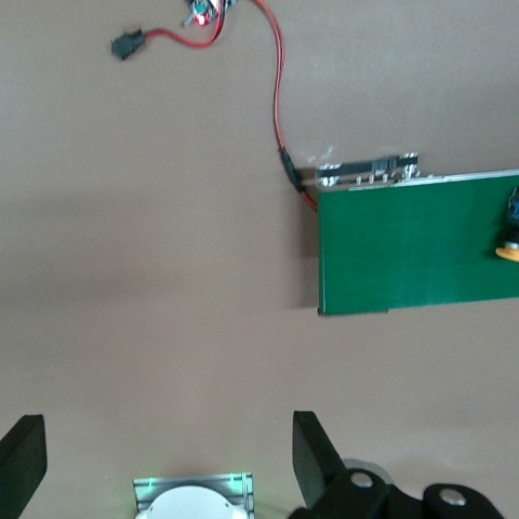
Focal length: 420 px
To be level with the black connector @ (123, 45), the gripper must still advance 32.0 cm.
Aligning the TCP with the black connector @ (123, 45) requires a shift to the left.
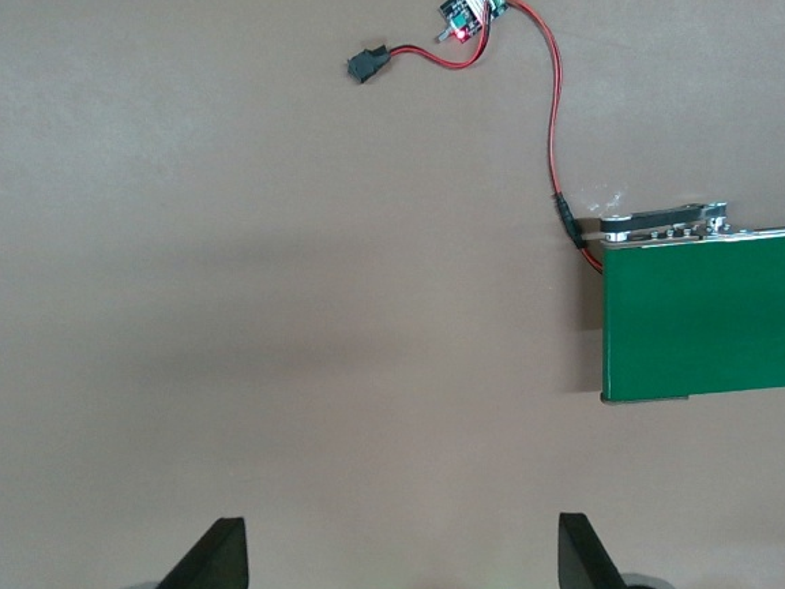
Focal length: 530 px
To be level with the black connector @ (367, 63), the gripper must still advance 32.5 cm.
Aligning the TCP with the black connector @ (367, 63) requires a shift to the left.
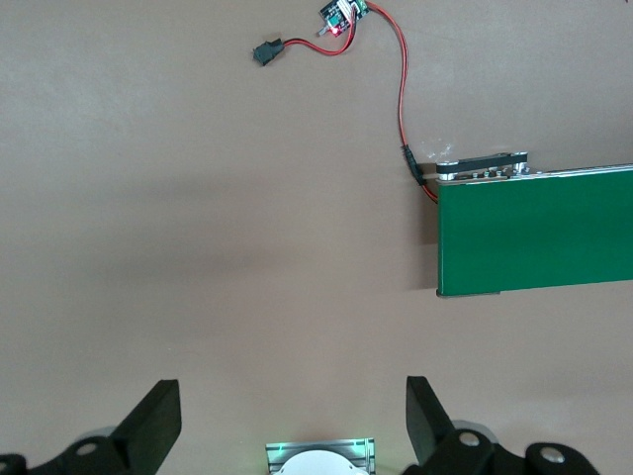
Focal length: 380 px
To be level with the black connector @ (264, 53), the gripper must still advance 32.8 cm.
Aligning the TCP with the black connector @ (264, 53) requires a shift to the left.
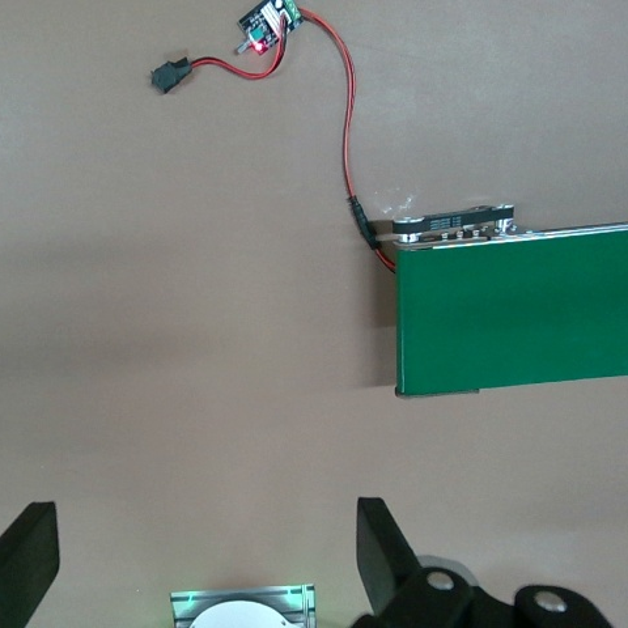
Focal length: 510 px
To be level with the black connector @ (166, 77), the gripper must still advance 32.9 cm.
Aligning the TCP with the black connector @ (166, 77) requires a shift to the left.
